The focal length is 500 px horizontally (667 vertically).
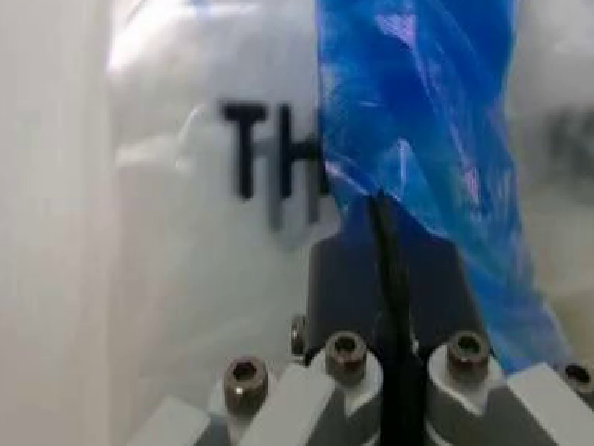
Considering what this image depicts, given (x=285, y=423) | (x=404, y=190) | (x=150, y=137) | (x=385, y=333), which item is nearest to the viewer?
(x=285, y=423)

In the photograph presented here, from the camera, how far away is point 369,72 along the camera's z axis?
138 millimetres

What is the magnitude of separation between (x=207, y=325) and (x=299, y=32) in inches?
3.86

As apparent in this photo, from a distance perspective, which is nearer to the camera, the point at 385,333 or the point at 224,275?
the point at 385,333

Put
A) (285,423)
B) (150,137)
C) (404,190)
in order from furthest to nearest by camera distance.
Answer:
(150,137)
(404,190)
(285,423)

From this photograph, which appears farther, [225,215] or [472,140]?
[225,215]

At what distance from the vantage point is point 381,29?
135 mm

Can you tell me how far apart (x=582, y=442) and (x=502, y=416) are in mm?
13

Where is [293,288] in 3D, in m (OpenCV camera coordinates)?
(-0.001, 0.021, 0.218)

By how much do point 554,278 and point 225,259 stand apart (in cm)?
17.2

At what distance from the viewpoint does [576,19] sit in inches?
9.12

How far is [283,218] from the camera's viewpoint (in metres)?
0.212

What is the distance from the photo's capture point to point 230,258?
20.8 cm

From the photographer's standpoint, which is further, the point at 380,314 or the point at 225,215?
the point at 225,215

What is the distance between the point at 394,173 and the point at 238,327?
101 mm

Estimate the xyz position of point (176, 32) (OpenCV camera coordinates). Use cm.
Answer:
(-4.5, -5.4, 19.2)

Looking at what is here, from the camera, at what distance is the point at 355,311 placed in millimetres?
104

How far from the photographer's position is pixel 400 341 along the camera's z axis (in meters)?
0.099

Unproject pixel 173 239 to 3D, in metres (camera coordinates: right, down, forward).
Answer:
(-0.048, 0.005, 0.201)

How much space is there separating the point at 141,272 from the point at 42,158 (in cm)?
6.1

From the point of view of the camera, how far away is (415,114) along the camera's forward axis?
0.136 metres

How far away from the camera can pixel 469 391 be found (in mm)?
87

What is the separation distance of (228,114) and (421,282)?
0.114 m
